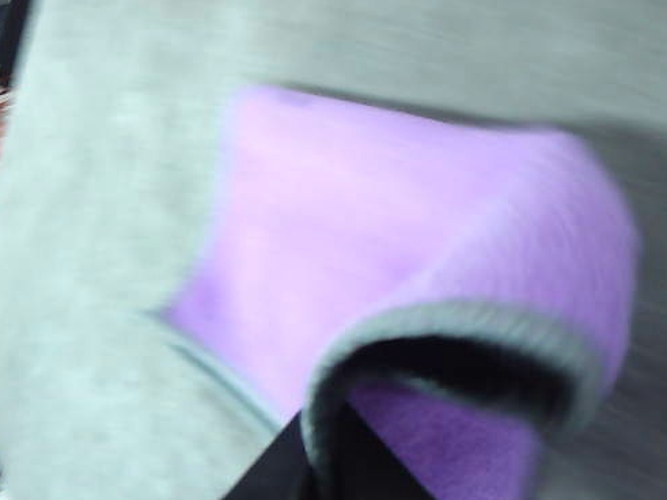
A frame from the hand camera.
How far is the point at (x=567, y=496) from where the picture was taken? 14 centimetres
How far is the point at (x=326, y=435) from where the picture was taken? 11 centimetres
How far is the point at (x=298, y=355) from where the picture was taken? 21 centimetres
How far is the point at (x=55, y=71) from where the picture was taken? 58 centimetres
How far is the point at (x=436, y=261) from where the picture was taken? 17 centimetres
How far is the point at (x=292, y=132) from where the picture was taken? 23 centimetres
